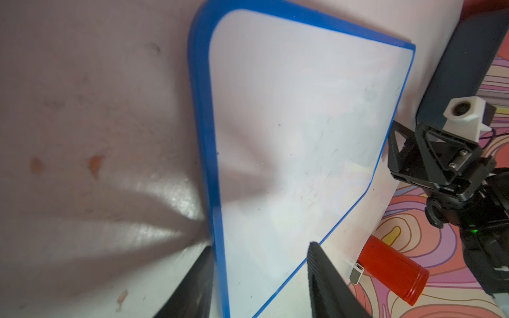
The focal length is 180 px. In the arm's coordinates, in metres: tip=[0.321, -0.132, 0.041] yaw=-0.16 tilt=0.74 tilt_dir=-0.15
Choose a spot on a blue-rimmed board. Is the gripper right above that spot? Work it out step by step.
Blue-rimmed board: pixel (297, 77)
Spot straight below the gripper: (230, 229)
Gap right in the picture ≈ 0.042 m
Gap up in the picture ≈ 0.081 m
Picture right, in the arm's axes = (cos(yaw), sin(yaw)) = (cos(-0.16), sin(-0.16)) = (0.987, -0.159)
Picture up, in the arm's axes = (-sin(yaw), cos(yaw)) = (0.159, 0.987)
Move = gap right × picture right + gap up × picture up = 0.042 × (0.987, -0.159) + 0.081 × (0.159, 0.987) = (0.054, 0.073) m
Target = tip + move = (0.321, -0.132) + (0.054, 0.073) = (0.375, -0.059) m
Length of the move = √(0.054² + 0.073²) = 0.091 m
Lined up (within 0.02 m)? 0.091 ≥ 0.02, so no
